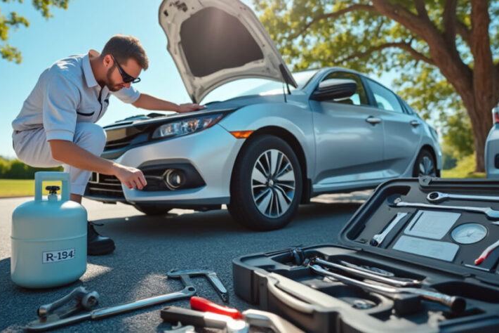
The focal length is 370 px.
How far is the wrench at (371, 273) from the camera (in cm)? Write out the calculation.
Edges: (312, 262), (417, 285)
True span across the view ≈ 37.5 cm
Span in the image = √((417 - 312)² + (285 - 262)²) = 107 px
Depth = focal length · true span / span in the image = 370 · 37.5 / 107 = 129.7 cm
